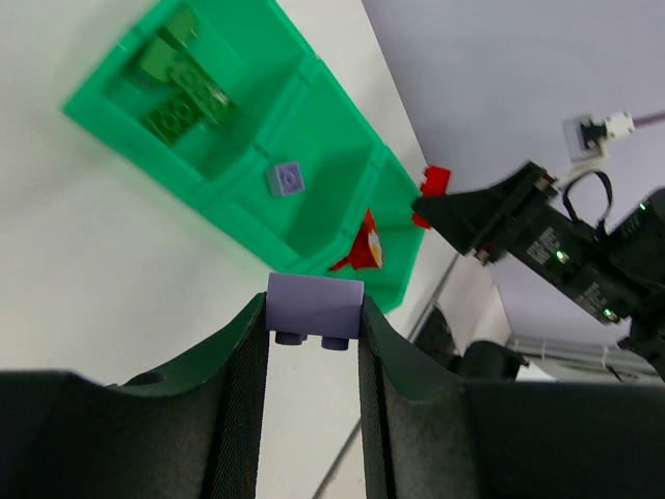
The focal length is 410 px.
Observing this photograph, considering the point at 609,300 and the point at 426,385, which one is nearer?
the point at 426,385

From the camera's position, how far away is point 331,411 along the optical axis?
1.622 feet

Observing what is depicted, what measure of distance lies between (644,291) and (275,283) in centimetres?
31.7

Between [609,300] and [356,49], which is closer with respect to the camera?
[609,300]

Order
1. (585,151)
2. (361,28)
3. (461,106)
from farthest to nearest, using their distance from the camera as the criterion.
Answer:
(461,106)
(361,28)
(585,151)

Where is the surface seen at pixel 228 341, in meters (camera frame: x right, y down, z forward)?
(-0.025, 0.022, 0.098)

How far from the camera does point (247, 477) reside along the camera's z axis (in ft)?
0.346

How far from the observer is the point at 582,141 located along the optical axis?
1.114ft

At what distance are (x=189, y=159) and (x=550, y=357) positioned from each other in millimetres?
784

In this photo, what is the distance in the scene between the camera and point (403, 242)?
20.14 inches

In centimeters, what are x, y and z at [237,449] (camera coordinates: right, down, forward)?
(-2.2, 4.5, 9.3)

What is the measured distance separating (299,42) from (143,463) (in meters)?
0.374

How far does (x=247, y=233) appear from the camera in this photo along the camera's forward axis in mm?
371

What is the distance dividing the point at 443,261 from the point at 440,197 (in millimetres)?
336

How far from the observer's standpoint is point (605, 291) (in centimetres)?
32.7

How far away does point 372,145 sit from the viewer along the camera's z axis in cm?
44.4

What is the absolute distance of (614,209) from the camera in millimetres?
596
